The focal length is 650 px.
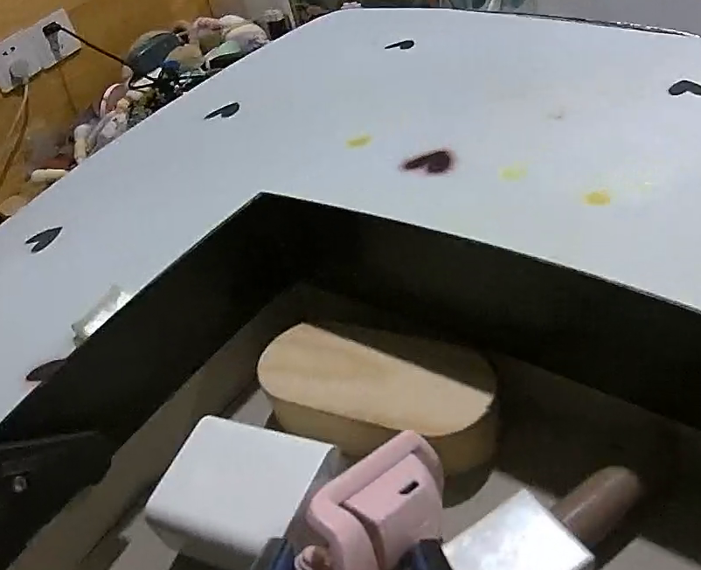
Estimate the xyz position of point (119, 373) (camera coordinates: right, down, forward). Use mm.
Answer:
(-79, 28, 211)

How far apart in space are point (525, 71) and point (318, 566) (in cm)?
41.6

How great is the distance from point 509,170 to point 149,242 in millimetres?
211

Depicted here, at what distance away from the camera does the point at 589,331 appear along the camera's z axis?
0.588ft

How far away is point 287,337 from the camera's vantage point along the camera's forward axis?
24.2cm

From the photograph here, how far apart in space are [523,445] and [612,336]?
2.12 inches

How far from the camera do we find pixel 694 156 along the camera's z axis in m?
0.329

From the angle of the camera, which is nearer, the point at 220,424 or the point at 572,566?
the point at 572,566

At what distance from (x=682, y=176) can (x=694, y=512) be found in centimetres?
20.6

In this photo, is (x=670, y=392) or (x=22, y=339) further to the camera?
(x=22, y=339)

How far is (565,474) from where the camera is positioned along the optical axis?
0.639 feet

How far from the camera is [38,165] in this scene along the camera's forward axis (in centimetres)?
104.9

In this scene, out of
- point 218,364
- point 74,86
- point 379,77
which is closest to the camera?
point 218,364

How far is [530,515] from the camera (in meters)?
0.166

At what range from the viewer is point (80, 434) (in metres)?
0.199

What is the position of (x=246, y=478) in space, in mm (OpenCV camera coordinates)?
(-32, 58, 190)

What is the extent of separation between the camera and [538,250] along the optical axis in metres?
0.291

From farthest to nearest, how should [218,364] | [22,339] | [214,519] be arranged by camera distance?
[22,339], [218,364], [214,519]

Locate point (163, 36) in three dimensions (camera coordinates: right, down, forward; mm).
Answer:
(-316, -437, 1035)

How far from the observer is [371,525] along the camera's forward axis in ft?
0.427

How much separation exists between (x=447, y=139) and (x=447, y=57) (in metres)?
0.147

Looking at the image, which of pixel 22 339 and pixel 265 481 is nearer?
pixel 265 481

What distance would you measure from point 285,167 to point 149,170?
0.121m
